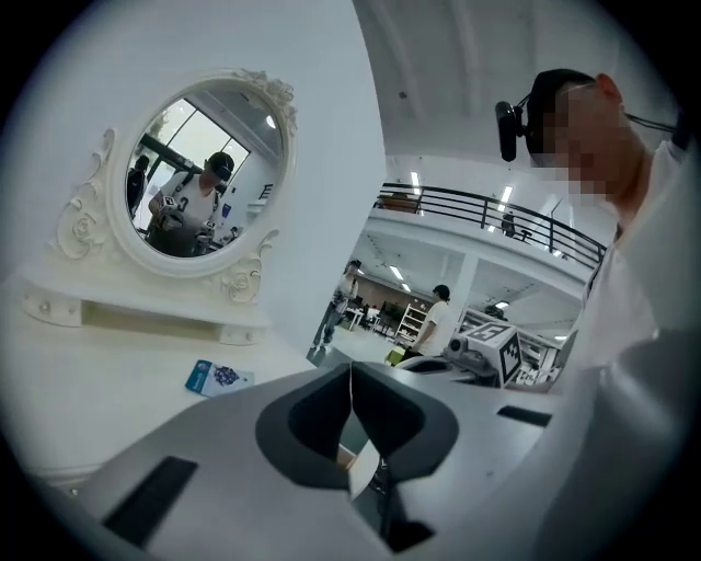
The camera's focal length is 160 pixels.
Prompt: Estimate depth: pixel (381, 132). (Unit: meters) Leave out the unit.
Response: 0.926

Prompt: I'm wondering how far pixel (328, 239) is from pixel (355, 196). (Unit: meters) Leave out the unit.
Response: 0.332

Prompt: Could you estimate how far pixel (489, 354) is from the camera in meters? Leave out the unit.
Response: 0.164

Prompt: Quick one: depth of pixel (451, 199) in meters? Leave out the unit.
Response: 2.794

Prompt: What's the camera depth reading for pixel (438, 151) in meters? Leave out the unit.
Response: 3.149

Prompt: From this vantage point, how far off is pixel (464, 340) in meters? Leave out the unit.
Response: 0.209

